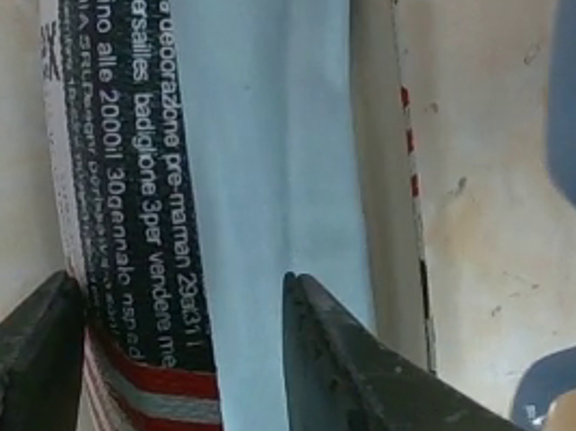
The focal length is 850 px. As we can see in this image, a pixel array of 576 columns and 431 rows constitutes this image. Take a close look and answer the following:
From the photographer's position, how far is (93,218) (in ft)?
0.452

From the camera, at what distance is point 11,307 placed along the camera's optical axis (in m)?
0.184

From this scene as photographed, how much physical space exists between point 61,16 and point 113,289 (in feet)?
0.152

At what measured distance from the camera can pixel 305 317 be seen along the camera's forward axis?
0.127 metres

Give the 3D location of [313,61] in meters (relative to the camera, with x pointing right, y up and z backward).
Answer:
(0.005, 0.032, -0.178)

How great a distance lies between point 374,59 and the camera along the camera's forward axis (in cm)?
18.9

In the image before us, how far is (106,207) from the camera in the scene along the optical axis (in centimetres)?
13.6

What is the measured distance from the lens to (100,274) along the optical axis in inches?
5.48

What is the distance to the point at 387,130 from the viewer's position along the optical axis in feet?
0.631

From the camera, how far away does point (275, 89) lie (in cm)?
17.0

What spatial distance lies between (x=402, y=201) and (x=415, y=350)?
35 millimetres

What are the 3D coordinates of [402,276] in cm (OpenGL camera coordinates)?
(2.5, -1.4, -19.6)

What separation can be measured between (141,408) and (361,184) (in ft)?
0.243

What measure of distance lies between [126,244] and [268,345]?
4.0cm

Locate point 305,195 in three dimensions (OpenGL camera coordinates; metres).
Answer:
(0.003, 0.004, -0.179)

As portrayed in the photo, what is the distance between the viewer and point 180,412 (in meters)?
0.141
